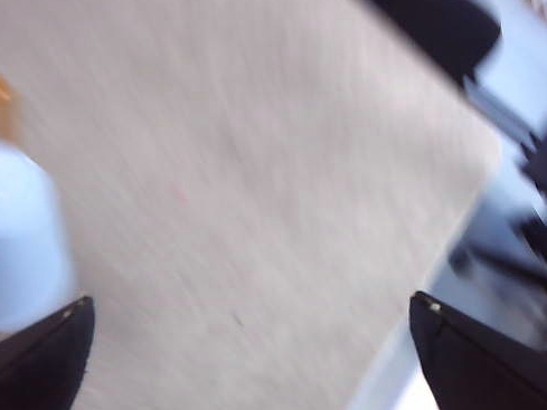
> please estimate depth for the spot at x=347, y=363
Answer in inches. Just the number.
18.7
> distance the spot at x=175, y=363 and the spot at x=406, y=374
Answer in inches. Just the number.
9.0
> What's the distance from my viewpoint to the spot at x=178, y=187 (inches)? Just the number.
19.5
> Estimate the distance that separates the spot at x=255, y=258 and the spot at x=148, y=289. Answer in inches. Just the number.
4.3
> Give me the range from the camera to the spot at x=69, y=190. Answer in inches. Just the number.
17.6
